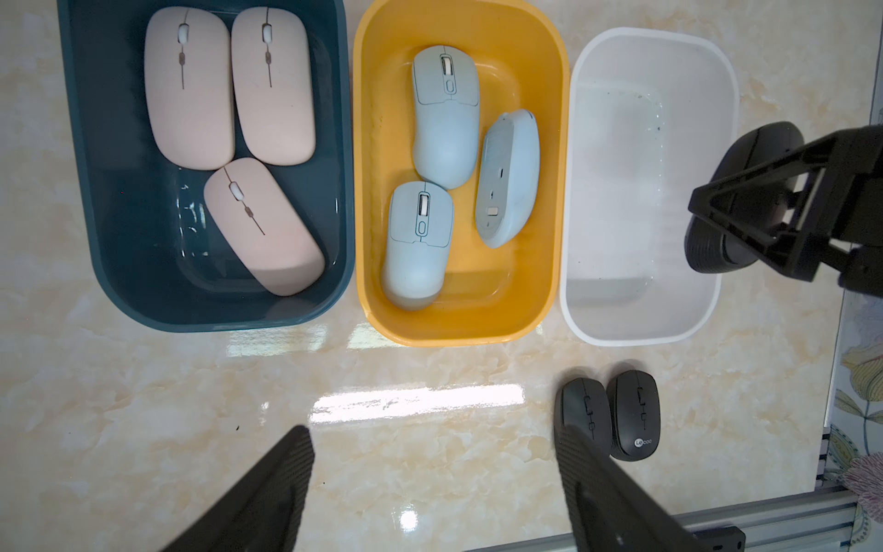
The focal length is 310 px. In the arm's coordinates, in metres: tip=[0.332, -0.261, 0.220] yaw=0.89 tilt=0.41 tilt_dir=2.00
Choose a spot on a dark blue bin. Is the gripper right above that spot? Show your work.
Dark blue bin: at (81, 166)
Spot straight below the gripper: (398, 307)
Error right in the picture ≈ -0.196 m
Error up in the picture ≈ 0.102 m
Picture right, in the arm's axes = (cos(yaw), sin(yaw)) = (cos(0.89), sin(0.89)) = (0.629, 0.777)
Picture up, in the arm's axes = (-sin(yaw), cos(yaw)) = (-0.777, 0.629)
Move = error right × picture right + error up × picture up = -0.196 × (0.629, 0.777) + 0.102 × (-0.777, 0.629) = (-0.203, -0.088) m
New position = tip + move = (0.332, -0.261) + (-0.203, -0.088) = (0.129, -0.349) m
Length of the move = √((-0.203)² + (-0.088)²) = 0.221 m
Lined up (within 0.02 m)? 0.221 ≥ 0.02, so no
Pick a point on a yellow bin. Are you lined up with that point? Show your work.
Yellow bin: at (557, 192)
Spot straight below the gripper: (398, 307)
Error right in the picture ≈ 0.124 m
Error up in the picture ≈ 0.093 m
Picture right, in the arm's axes = (cos(yaw), sin(yaw)) = (cos(0.89), sin(0.89)) = (0.629, 0.777)
Picture up, in the arm's axes = (-sin(yaw), cos(yaw)) = (-0.777, 0.629)
Move = error right × picture right + error up × picture up = 0.124 × (0.629, 0.777) + 0.093 × (-0.777, 0.629) = (0.006, 0.155) m
New position = tip + move = (0.332, -0.261) + (0.006, 0.155) = (0.338, -0.106) m
Length of the move = √(0.006² + 0.155²) = 0.155 m
Lined up (within 0.02 m)? 0.155 ≥ 0.02, so no
